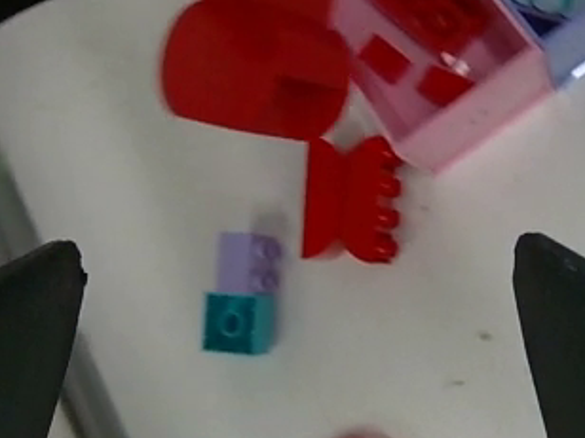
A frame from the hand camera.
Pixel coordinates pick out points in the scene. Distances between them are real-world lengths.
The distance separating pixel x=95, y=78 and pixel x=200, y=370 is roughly 19.5cm.
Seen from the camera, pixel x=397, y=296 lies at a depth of 38.9cm.
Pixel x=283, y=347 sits 41.2cm from the camera.
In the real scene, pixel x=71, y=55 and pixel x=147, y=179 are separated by 10.5cm, point to point.
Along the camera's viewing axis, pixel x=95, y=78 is 47.7cm out.
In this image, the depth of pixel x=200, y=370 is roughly 43.1cm.
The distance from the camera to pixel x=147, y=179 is 45.6cm.
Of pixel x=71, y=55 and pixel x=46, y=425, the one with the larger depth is pixel x=71, y=55.
